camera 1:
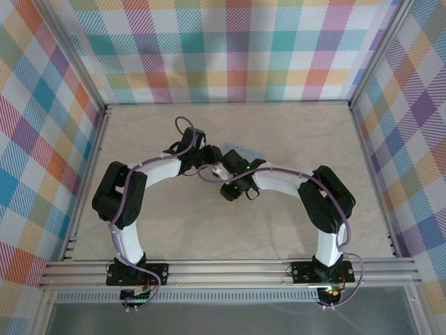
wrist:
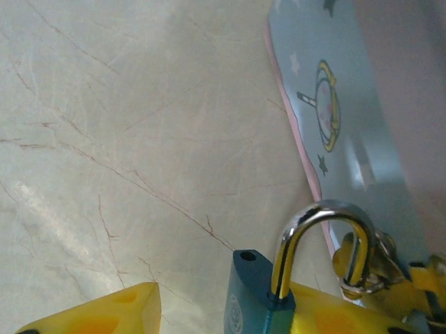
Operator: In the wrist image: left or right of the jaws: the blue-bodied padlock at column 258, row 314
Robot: Right, as far as I can tell.
